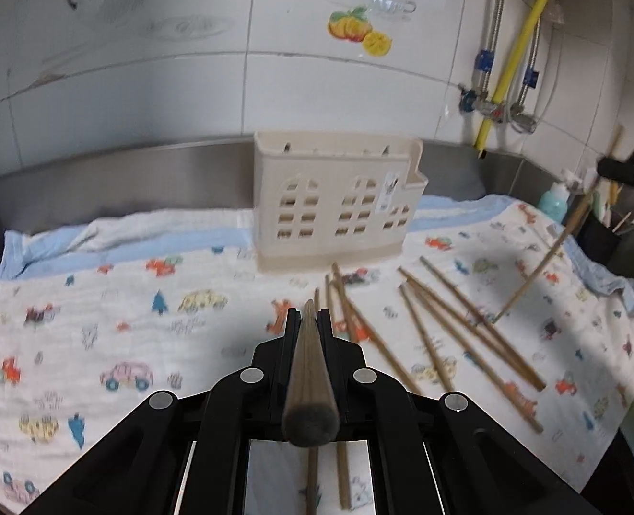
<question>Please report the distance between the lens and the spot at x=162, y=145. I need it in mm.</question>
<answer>Approximately 299mm.</answer>
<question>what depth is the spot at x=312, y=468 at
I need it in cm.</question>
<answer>Roughly 17.8cm.</answer>
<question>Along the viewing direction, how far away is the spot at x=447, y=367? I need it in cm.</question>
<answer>Depth: 25.6cm.</answer>
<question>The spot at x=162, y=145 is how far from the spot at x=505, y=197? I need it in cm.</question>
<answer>I'd say 63.4cm.</answer>
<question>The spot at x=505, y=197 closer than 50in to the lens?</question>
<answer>yes</answer>
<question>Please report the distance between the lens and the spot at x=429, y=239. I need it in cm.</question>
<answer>It's 42.3cm away.</answer>
